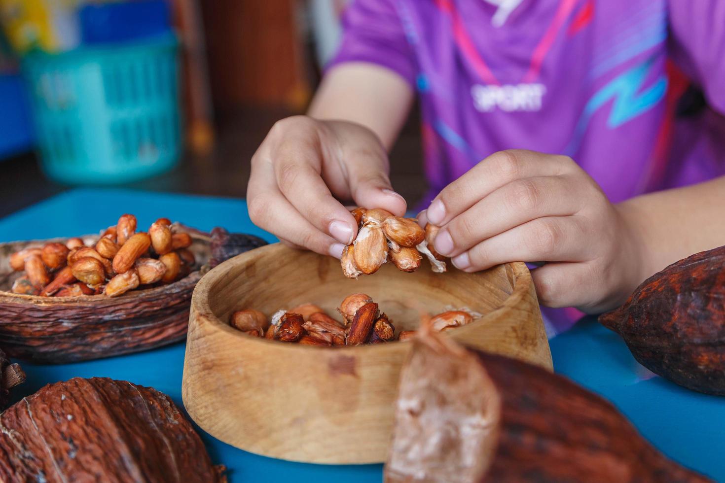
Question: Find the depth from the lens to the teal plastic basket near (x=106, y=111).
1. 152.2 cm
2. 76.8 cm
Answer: 1

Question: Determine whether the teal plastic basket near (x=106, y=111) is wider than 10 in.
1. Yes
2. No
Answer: 2

